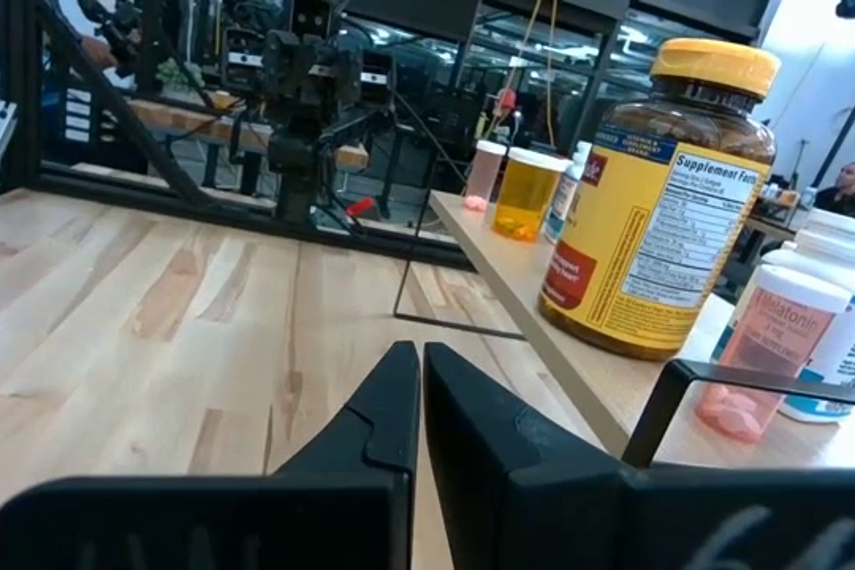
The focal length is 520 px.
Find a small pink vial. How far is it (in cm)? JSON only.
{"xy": [794, 306], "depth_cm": 17.8}
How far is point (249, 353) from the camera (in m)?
0.442
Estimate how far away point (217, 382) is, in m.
0.396
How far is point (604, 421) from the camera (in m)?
0.188
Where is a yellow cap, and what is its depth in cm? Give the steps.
Location: (738, 65)
Edges: (713, 80), (721, 42)
Apparent span = sqrt((721 - 713)^2 + (80 - 42)^2) = 39 px
True span ≈ 1.5 cm
Distance = focal length * true span / apparent span = 520 * 1.5 / 39 = 20.0 cm
